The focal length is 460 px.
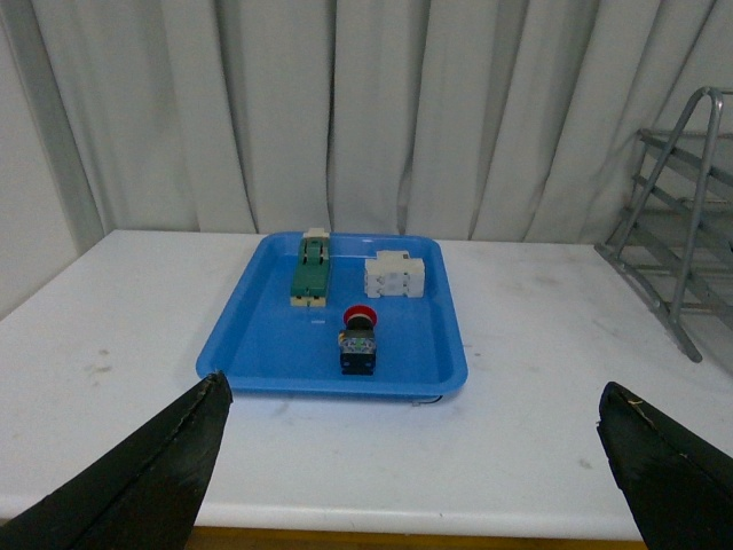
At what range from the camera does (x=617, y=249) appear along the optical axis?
671 mm

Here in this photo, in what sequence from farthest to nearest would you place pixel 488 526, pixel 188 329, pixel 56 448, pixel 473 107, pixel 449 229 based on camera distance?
1. pixel 449 229
2. pixel 473 107
3. pixel 188 329
4. pixel 56 448
5. pixel 488 526

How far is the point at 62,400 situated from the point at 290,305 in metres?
0.26

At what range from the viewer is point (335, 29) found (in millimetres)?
574

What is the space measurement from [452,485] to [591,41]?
0.54m

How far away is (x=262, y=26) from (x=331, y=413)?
474 millimetres

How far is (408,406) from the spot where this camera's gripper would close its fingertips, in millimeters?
357

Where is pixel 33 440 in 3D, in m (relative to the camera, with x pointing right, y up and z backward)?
(-0.296, -0.141, -0.403)

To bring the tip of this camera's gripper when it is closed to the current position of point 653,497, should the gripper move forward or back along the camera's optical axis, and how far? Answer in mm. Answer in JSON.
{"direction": "back", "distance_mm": 19}

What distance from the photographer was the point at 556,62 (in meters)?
0.59

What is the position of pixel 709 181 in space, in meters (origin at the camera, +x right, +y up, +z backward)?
(0.388, 0.113, -0.512)

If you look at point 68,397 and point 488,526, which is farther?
point 68,397

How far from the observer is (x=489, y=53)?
57.3 cm

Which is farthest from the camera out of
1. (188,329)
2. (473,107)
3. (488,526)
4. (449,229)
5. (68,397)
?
(449,229)

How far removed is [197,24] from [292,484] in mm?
549

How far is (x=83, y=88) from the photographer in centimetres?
62.6

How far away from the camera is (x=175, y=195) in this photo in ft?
2.37

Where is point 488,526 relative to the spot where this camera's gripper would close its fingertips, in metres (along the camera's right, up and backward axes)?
(0.084, -0.165, -0.245)

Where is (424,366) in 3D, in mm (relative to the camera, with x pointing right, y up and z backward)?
(62, -90, -492)

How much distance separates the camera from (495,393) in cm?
46.0

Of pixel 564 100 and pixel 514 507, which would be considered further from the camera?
pixel 564 100

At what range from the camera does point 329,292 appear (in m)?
0.61

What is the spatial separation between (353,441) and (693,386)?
14.15 inches

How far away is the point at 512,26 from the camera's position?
0.56 m

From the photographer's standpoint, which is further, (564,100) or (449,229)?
(449,229)

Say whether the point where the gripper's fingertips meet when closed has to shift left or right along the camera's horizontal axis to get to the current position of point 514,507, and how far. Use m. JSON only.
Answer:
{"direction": "right", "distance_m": 0.107}

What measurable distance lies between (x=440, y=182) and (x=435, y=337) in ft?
0.87
